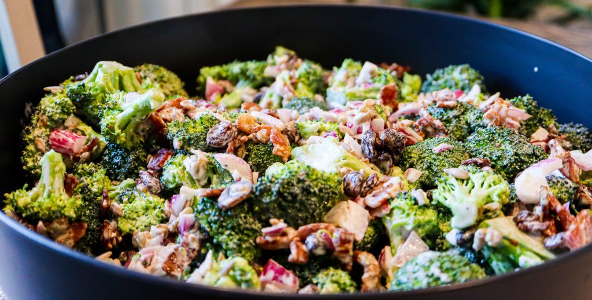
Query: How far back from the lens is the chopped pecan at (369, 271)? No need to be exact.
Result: 30 centimetres.
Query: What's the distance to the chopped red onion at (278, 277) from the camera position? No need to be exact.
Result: 29 centimetres.
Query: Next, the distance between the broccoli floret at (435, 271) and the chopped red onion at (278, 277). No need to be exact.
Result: 6 centimetres.
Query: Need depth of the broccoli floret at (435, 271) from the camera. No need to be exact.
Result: 28 centimetres.
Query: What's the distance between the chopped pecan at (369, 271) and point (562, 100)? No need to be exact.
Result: 19 centimetres.
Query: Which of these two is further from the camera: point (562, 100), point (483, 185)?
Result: Point (562, 100).
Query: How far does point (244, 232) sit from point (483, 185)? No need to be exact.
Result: 11 centimetres.
